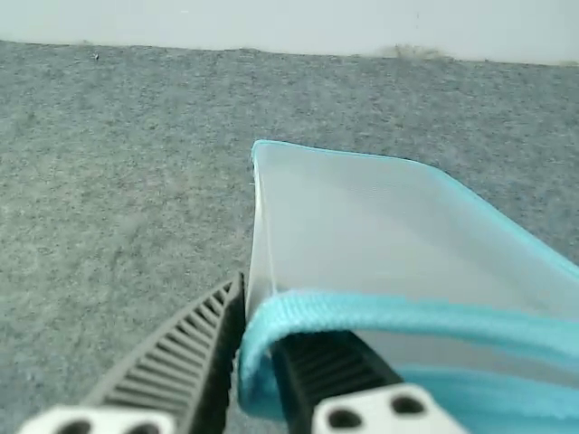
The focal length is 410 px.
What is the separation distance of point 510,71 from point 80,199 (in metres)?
0.335

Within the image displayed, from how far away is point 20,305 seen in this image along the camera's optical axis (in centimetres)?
21.6

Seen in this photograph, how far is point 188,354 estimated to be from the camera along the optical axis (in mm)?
92

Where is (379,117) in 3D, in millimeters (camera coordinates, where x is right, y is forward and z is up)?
(66, 295, 73)

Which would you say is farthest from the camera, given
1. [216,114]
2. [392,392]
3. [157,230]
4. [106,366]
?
[216,114]

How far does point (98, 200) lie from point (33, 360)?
0.097 metres

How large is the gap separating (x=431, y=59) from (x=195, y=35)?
7.85 inches

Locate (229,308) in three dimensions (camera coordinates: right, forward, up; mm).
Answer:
(-16, 113, -25)

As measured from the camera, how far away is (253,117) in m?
0.294

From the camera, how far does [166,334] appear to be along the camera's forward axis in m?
0.099

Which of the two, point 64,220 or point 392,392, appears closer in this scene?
point 392,392

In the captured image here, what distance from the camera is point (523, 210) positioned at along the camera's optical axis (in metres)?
0.247

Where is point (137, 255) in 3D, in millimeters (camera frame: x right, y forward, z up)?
(-85, 231, -20)

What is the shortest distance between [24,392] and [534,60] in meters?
0.425

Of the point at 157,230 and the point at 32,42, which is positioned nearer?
the point at 157,230

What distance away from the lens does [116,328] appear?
0.208m

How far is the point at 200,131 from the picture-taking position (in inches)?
11.25

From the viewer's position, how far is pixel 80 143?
280 millimetres

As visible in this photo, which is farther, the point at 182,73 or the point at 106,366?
the point at 182,73

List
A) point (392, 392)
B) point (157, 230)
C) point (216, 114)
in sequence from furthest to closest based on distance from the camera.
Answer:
point (216, 114) > point (157, 230) > point (392, 392)

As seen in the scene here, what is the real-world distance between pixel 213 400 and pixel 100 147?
23.5 centimetres

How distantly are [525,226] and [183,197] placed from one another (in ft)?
0.672

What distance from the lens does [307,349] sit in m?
0.098
